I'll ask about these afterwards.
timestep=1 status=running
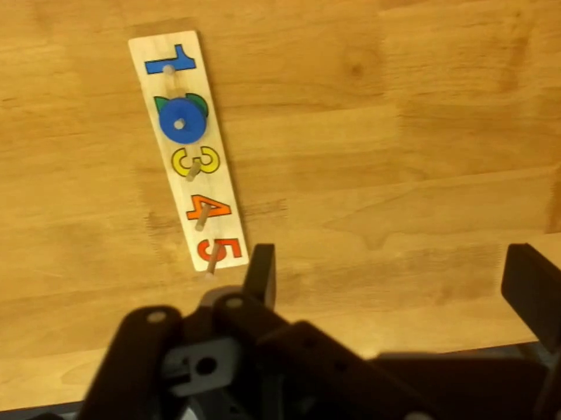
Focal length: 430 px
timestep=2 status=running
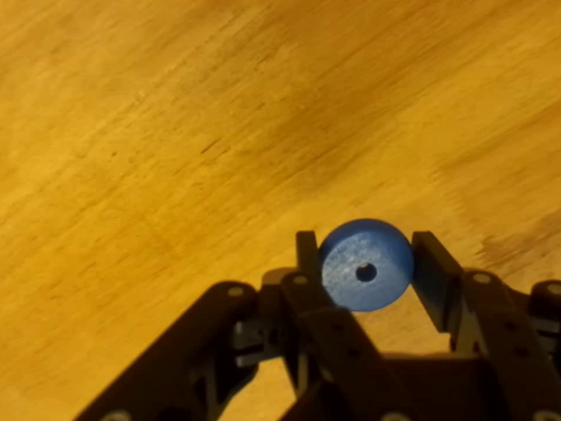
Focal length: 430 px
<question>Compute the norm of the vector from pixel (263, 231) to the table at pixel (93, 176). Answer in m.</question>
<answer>0.088</answer>
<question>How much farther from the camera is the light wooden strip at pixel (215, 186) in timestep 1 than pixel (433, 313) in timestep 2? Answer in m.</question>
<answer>0.251</answer>
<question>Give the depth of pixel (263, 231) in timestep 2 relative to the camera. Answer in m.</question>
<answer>0.214</answer>
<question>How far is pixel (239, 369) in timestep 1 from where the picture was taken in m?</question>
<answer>0.116</answer>
